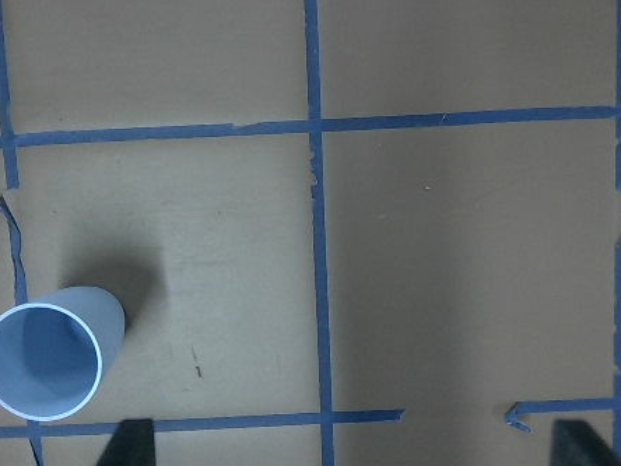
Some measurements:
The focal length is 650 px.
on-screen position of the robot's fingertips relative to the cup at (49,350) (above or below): Below.
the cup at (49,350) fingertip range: 16 inches.
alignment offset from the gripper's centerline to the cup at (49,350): Left by 8 inches, down by 4 inches.
